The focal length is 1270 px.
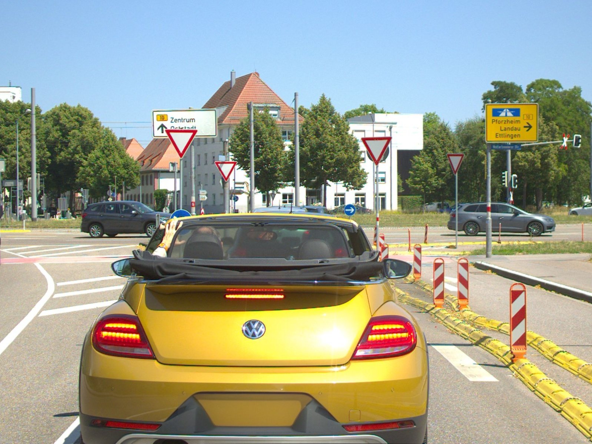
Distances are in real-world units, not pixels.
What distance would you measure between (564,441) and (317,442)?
292cm

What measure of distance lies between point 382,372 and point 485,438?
101 inches

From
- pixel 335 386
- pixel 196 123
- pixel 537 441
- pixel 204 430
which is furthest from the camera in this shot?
pixel 196 123

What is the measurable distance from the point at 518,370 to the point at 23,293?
12.7 meters

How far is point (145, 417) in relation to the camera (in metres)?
5.84

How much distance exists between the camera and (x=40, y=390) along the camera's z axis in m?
10.3

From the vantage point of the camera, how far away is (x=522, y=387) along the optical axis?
10579 mm

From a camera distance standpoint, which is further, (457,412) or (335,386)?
(457,412)

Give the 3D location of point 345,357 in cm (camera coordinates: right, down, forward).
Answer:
(23, 64, 598)

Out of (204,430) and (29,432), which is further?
(29,432)

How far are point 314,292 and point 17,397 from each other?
182 inches

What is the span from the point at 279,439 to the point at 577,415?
3.68m

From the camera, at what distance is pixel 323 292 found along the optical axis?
6134mm

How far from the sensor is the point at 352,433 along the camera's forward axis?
5.85 meters

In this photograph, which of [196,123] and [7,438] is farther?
[196,123]

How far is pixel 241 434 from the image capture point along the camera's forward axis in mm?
5843

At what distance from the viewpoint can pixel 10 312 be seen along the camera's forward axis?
60.4 ft

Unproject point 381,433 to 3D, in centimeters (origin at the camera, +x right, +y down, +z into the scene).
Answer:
(40, 98, 590)

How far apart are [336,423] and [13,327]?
1091 centimetres

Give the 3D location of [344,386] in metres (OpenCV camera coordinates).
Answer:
(0.23, 0.76, 5.87)

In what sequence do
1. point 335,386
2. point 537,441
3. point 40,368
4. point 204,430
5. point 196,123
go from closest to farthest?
point 204,430, point 335,386, point 537,441, point 40,368, point 196,123

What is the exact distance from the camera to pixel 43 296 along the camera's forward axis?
21.6 meters

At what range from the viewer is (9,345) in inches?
547
